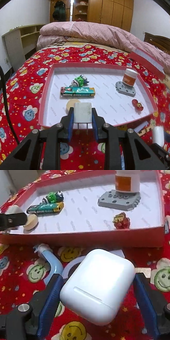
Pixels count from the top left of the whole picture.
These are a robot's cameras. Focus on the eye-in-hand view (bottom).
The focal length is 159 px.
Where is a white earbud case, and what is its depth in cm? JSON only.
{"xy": [98, 289], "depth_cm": 10.1}
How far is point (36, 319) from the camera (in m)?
0.069
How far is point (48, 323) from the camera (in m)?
0.078
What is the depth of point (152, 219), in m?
0.202
